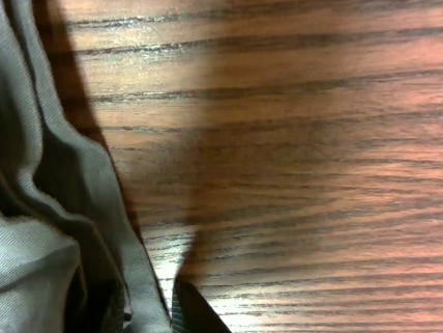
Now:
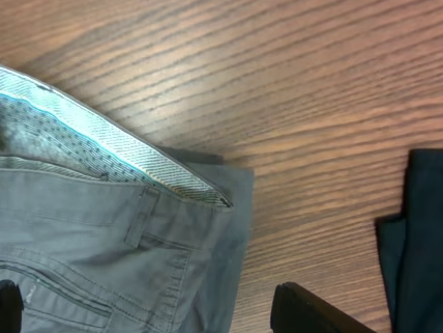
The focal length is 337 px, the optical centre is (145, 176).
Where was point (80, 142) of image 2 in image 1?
out of view
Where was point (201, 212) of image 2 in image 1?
out of view
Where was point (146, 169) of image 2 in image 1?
out of view
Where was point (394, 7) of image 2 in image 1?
out of view
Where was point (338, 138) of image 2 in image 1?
out of view
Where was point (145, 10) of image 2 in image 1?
out of view
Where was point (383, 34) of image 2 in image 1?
out of view
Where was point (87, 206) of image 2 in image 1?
out of view
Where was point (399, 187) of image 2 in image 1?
out of view
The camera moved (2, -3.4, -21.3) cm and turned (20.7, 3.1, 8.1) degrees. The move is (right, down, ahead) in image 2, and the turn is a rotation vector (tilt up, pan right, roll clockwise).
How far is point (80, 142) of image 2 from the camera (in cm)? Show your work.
In image 1: out of view, so can't triangulate
Depth ≈ 27.3 cm
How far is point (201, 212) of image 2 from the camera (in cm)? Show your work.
In image 1: out of view, so can't triangulate
Depth ≈ 27.5 cm
